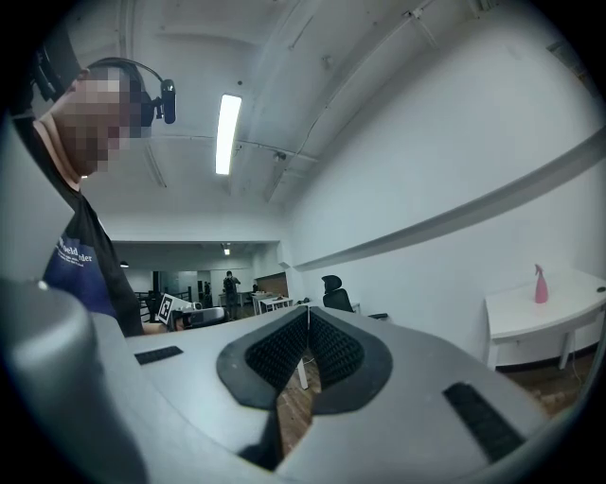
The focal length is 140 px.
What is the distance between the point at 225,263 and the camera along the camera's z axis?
5145 mm

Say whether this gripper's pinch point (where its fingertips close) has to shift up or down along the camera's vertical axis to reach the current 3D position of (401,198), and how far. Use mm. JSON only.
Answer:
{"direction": "up", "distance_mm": 410}

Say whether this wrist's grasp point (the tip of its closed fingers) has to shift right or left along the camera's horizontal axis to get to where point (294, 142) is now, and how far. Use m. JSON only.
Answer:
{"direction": "left", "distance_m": 0.220}

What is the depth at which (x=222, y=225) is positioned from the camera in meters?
2.737

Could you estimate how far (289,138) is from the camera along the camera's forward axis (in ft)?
6.564

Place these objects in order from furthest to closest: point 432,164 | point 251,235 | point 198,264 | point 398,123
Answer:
point 198,264 → point 251,235 → point 398,123 → point 432,164

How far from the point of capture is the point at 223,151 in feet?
4.906

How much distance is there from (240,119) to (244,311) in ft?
18.071

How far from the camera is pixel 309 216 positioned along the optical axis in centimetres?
253.2

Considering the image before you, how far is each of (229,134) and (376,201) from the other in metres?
1.783

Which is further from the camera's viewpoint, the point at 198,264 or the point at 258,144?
the point at 198,264

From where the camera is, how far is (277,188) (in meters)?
2.950

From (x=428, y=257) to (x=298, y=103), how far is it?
91.53 inches

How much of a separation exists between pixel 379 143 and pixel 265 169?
2091mm

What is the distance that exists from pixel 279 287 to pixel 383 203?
3.997 meters

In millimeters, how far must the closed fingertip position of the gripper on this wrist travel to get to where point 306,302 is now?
2857

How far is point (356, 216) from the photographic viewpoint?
1644mm

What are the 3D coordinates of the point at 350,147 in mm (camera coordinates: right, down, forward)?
(557, -1169, 1657)

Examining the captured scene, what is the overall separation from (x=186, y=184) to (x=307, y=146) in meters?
2.660

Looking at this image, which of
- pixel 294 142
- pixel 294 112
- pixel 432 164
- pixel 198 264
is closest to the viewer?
pixel 432 164

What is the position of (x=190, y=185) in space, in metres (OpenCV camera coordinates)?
(-2.545, -1.132, 2.527)

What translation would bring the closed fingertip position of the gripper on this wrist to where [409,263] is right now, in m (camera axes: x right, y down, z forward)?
(1.009, 0.200, 1.134)

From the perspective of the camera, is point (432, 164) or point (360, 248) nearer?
point (432, 164)

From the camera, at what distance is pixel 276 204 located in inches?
138.05

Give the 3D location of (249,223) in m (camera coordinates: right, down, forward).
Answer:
(-1.288, -0.312, 3.038)

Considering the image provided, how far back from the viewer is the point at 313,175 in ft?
7.830
